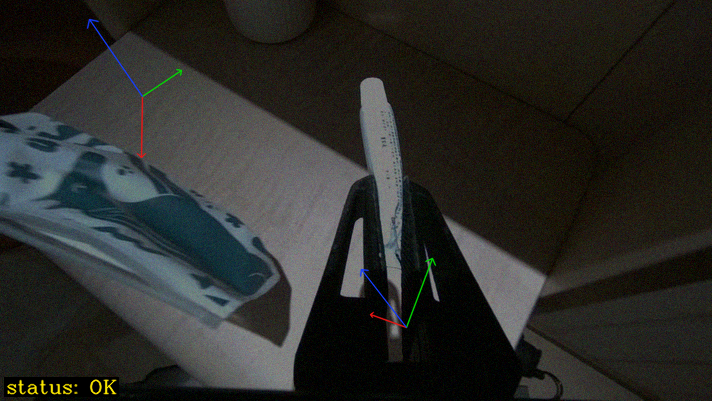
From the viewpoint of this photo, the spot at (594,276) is 8.5 inches away.
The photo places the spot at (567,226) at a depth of 11.7 inches.
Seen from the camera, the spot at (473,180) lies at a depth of 12.3 inches.
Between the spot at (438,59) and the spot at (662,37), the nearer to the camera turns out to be the spot at (662,37).
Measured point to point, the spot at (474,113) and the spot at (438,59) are 2.9 inches apart.
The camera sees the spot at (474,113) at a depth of 13.5 inches.
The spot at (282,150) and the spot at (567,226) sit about 10.0 inches from each other.
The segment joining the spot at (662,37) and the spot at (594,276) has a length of 6.7 inches.
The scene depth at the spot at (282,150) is 12.8 inches.
